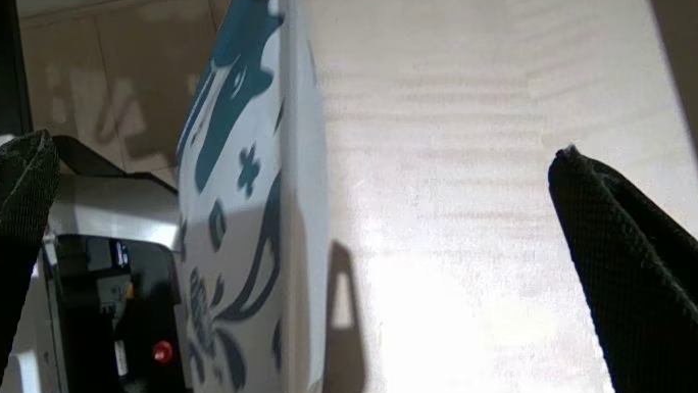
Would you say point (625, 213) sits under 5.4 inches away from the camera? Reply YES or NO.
YES
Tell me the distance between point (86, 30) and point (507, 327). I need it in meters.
About 1.010 meters
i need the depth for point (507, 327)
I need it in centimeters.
About 33.6 centimeters
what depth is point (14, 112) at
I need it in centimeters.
About 44.4 centimeters
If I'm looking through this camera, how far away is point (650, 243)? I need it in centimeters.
About 9.6 centimeters
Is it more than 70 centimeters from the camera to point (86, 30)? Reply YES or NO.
YES
